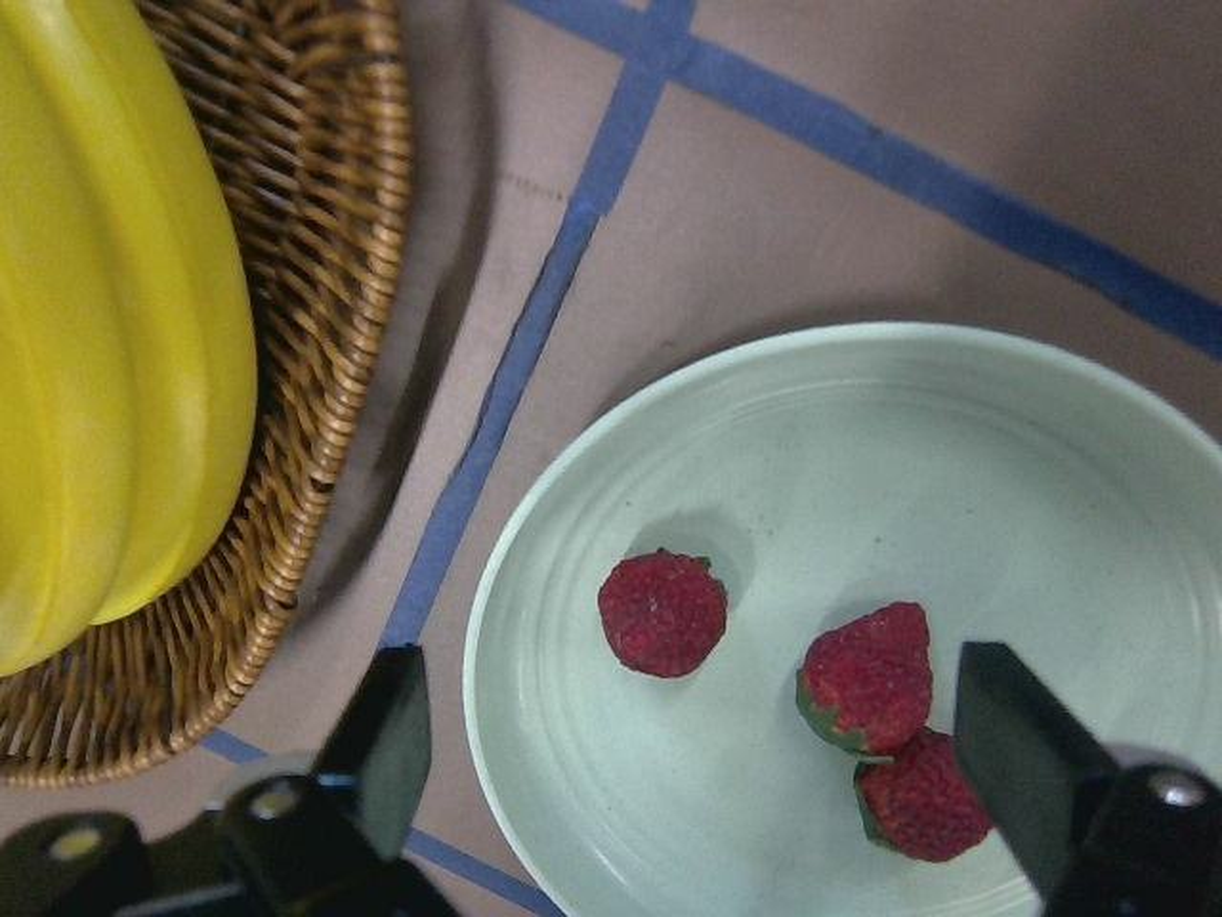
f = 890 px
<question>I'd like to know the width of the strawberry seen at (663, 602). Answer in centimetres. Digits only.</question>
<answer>3.0</answer>
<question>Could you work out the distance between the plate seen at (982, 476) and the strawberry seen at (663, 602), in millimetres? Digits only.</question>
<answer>78</answer>
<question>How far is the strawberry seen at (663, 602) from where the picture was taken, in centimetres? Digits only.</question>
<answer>20.6</answer>
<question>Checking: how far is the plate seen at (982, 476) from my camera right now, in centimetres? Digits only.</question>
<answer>20.3</answer>
